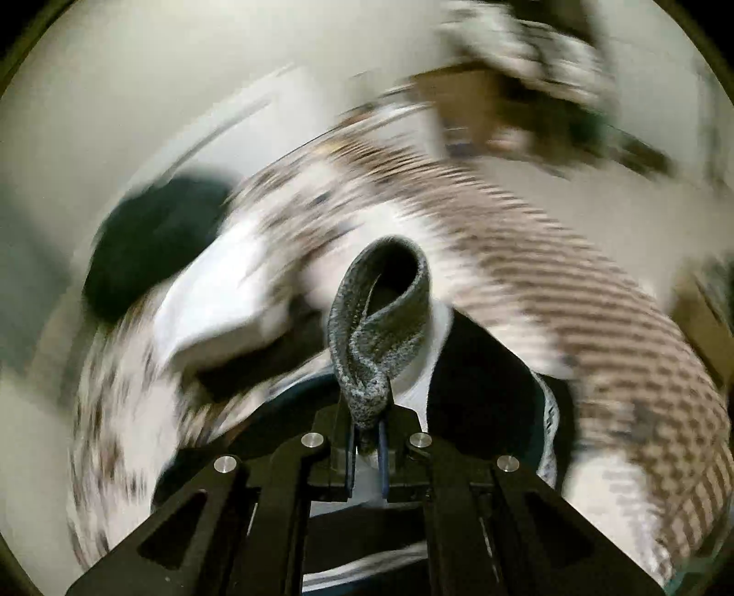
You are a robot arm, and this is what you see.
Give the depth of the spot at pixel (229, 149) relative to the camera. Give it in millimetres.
From the lens, the spot at pixel (229, 149) is about 1037mm away.

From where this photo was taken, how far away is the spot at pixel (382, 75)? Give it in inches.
The camera is separated from the spot at pixel (382, 75) by 41.9in.

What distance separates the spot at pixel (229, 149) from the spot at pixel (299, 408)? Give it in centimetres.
A straight line from the spot at pixel (229, 149) to the spot at pixel (299, 408) would be 132.5cm long.

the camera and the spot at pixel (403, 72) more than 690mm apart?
yep

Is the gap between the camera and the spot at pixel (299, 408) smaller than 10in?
yep

